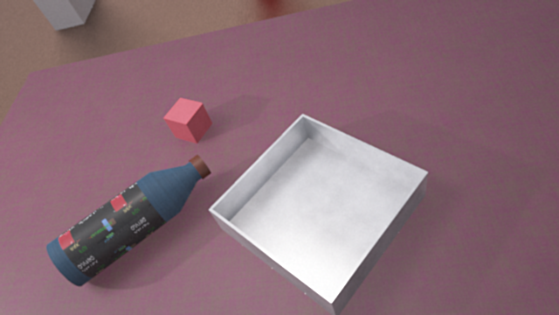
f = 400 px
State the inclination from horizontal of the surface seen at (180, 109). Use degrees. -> ~0°
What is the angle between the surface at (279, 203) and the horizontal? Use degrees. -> ~0°
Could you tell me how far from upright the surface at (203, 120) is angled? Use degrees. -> ~0°
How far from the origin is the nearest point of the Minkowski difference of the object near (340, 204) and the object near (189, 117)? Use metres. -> ~0.133 m
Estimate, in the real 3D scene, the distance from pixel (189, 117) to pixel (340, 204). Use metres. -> ~0.242 m
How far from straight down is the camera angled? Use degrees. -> ~41°
